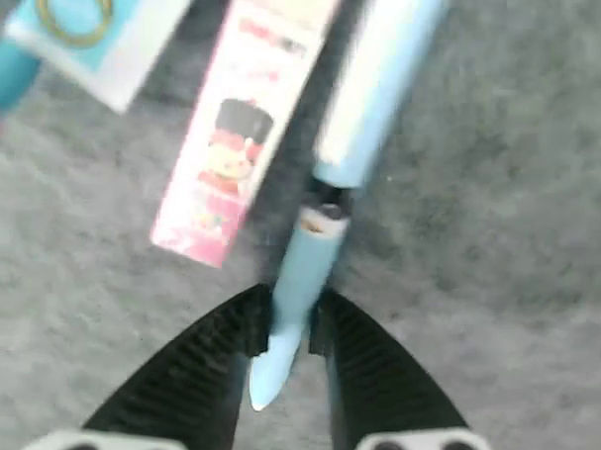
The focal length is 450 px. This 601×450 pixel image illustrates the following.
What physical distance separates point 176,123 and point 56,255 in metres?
0.052

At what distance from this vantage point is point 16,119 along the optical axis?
0.100 meters

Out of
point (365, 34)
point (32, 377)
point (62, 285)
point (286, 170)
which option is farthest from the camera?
point (32, 377)

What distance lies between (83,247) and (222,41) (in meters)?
0.069

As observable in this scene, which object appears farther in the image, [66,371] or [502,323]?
[66,371]

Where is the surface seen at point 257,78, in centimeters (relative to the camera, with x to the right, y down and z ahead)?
(-0.7, -2.6, 7.9)

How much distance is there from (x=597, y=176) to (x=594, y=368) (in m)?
0.061

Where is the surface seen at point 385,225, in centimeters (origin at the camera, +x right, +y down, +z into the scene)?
(2.0, 0.0, 10.7)

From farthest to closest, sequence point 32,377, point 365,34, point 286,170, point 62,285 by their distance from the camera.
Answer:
point 32,377
point 62,285
point 286,170
point 365,34

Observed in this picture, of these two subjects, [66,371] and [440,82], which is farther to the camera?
[66,371]

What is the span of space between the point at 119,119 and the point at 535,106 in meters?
0.088

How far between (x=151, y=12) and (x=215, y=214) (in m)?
0.037

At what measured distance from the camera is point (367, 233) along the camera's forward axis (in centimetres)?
10.8

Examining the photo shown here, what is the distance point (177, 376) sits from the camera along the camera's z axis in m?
0.092

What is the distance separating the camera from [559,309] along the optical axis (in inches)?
4.55

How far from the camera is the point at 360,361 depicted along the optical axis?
0.322ft

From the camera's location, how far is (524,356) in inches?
4.90

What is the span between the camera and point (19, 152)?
0.342 feet

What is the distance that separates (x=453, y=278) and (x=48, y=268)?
10.6 centimetres

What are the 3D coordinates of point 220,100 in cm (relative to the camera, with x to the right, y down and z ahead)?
(-1.4, -2.2, 8.0)

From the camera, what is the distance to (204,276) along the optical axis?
119 mm

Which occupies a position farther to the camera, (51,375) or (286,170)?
(51,375)

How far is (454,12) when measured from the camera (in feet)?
0.276
